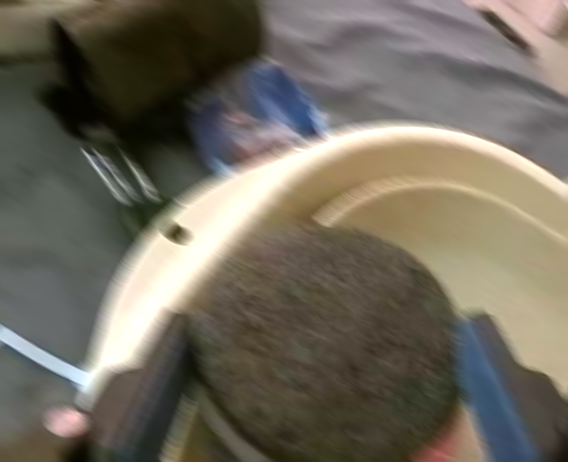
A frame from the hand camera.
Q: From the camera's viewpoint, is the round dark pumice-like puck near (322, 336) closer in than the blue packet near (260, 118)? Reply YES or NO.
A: YES.
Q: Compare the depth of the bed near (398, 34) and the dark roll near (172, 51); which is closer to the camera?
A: The dark roll.
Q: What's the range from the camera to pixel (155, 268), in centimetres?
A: 17.5 centimetres.
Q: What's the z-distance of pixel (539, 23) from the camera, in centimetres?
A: 152.7 centimetres.
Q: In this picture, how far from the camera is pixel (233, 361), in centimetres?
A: 11.4 centimetres.
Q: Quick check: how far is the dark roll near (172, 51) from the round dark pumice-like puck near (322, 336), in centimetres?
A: 15.3 centimetres.
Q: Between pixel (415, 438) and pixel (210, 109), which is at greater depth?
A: Pixel (210, 109).
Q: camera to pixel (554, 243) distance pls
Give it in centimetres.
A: 22.0 centimetres.
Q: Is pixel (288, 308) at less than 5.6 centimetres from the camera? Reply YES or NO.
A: NO.
